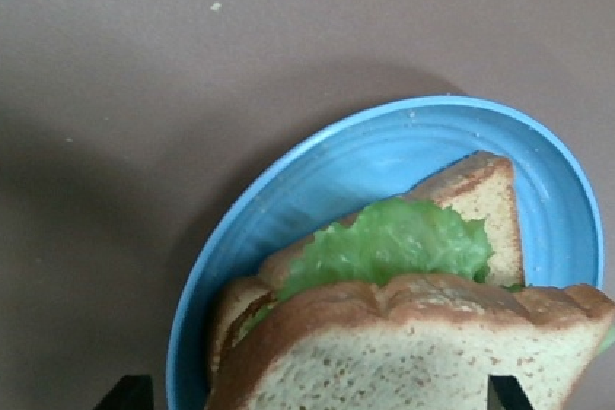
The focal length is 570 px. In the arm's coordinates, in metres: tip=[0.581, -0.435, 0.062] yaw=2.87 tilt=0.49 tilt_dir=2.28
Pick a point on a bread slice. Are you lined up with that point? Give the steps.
Bread slice: at (347, 406)
Where the gripper would land: (319, 382)
Offset right in the picture: about 0.009 m
Offset up in the picture: about -0.012 m
Picture right, in the arm's axes = (cos(yaw), sin(yaw)) = (cos(2.87), sin(2.87)) = (-0.963, 0.268)
Picture up, in the arm's axes = (-sin(yaw), cos(yaw)) = (-0.268, -0.963)
Move = offset right * picture right + offset up * picture up = 0.009 * (-0.963, 0.268) + (-0.012) * (-0.268, -0.963) = (-0.005, 0.014) m
Target = tip + move = (0.581, -0.435) + (-0.005, 0.014) = (0.576, -0.421) m
Distance to move = sqrt((-0.005)^2 + 0.014^2) = 0.015 m
Lined up (within 0.02 m)? 0.015 < 0.02, so yes
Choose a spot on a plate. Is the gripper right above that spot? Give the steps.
Plate: at (386, 148)
Where the gripper would land: (319, 382)
Offset right in the picture: about 0.052 m
Offset up in the picture: about 0.049 m
Picture right, in the arm's axes = (cos(yaw), sin(yaw)) = (cos(2.87), sin(2.87)) = (-0.963, 0.268)
Picture up, in the arm's axes = (-sin(yaw), cos(yaw)) = (-0.268, -0.963)
Move = offset right * picture right + offset up * picture up = 0.052 * (-0.963, 0.268) + 0.049 * (-0.268, -0.963) = (-0.063, -0.033) m
Target = tip + move = (0.581, -0.435) + (-0.063, -0.033) = (0.518, -0.468) m
Distance to move = sqrt((-0.063)^2 + (-0.033)^2) = 0.071 m
Lined up (within 0.02 m)? 0.071 >= 0.02, so no
